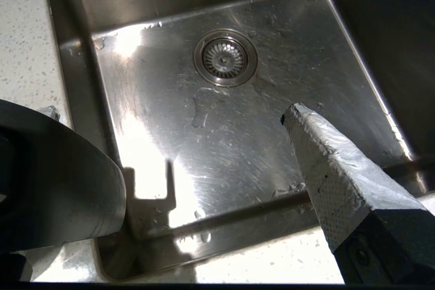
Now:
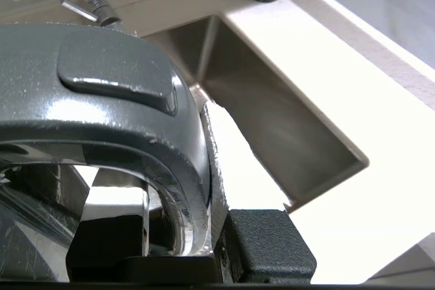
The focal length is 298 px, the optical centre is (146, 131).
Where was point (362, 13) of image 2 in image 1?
out of view
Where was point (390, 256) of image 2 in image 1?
out of view
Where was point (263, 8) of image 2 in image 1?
out of view
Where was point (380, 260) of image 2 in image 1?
out of view
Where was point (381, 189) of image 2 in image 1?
out of view
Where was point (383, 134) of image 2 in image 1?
out of view
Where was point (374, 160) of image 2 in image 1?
out of view
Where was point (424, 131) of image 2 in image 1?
out of view
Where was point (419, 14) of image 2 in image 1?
out of view
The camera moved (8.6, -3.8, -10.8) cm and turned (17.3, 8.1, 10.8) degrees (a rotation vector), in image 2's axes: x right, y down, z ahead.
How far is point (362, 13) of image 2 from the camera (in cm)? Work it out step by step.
Same point in image 1: out of view, so can't triangulate
Estimated depth ≈ 50.6 cm
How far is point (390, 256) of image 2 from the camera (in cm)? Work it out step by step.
Same point in image 1: out of view, so can't triangulate
Estimated depth ≈ 36.9 cm
